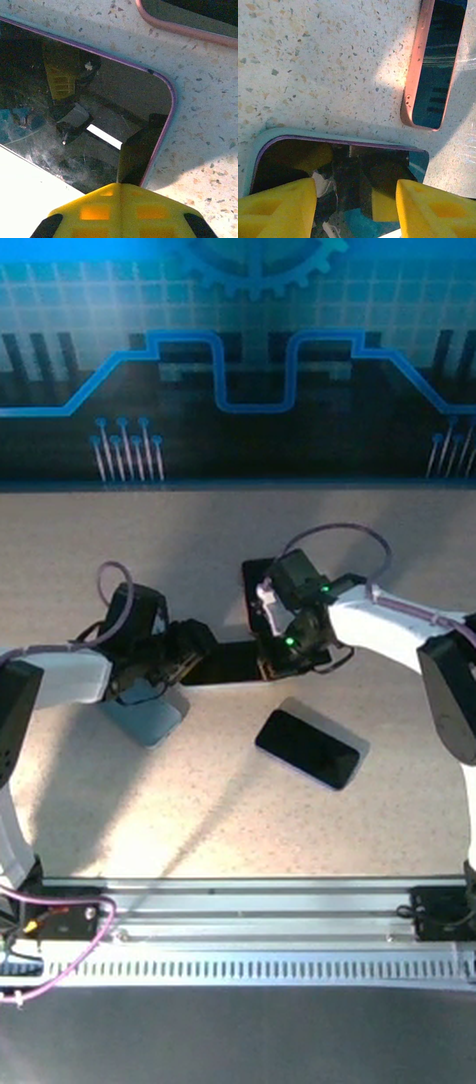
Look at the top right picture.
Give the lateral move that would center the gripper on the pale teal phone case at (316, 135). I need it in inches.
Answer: 0.8 in to the left
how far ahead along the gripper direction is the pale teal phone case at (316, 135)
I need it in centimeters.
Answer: ~1.9 cm
